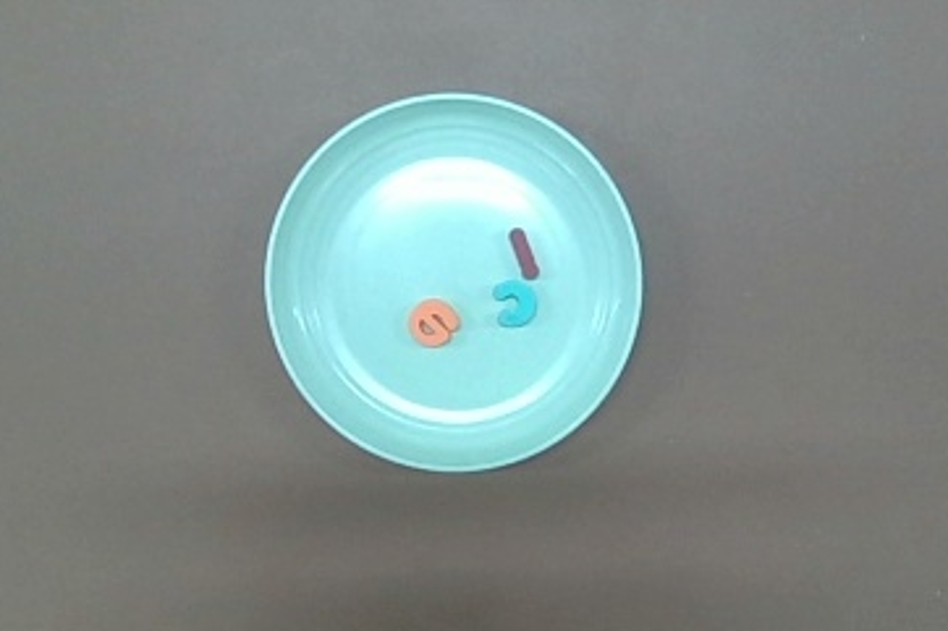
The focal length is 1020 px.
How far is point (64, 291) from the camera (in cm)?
55.4
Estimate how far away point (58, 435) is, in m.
0.563
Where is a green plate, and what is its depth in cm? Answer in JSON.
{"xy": [352, 373], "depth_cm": 54.6}
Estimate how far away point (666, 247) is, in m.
0.549
